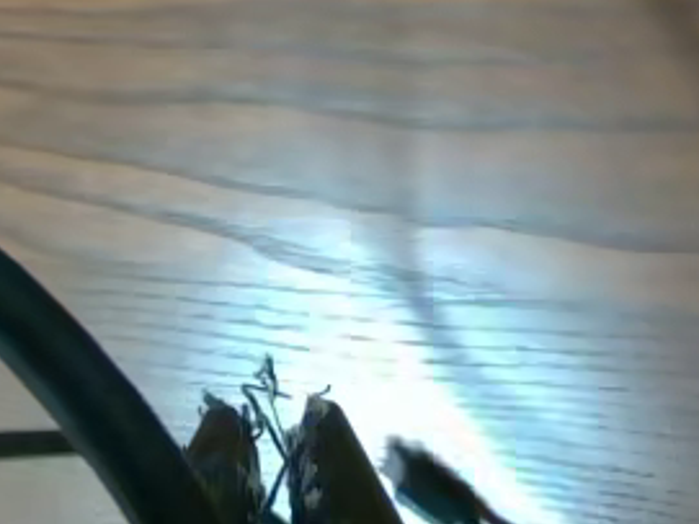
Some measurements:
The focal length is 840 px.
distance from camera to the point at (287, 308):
245 mm
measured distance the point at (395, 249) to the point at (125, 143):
84 mm
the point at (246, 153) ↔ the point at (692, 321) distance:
122 mm
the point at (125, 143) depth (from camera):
239 mm
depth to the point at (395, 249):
231 mm
